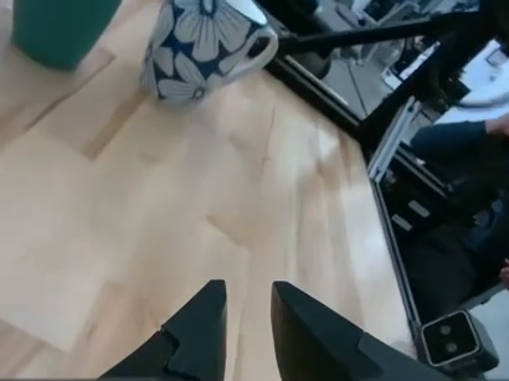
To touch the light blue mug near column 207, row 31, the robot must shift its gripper 15 mm to the left, 94 mm up and 261 mm forward.
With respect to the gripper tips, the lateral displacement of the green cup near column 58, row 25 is 120 mm to the left.
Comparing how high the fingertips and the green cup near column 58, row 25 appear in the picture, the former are lower.
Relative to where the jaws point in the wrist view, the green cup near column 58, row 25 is 94 mm up.
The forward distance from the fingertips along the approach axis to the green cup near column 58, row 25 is 216 mm.
